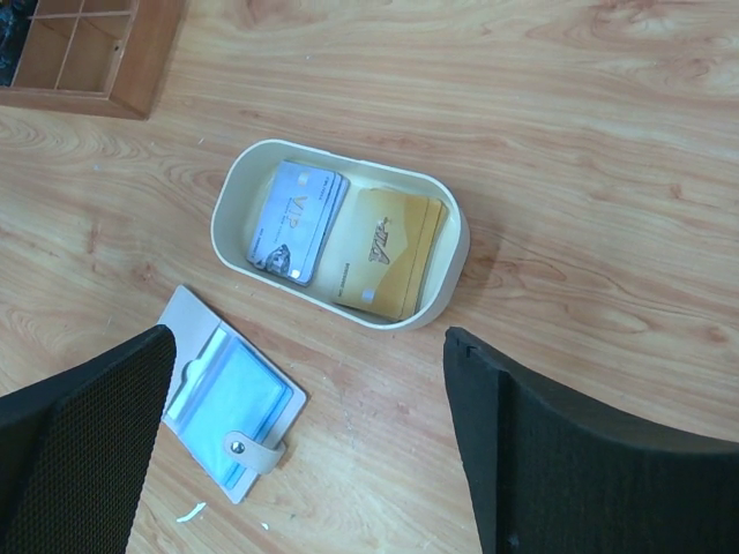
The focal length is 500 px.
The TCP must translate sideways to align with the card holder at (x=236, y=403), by 66 mm to the left.
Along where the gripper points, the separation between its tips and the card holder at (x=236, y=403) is 93 mm.
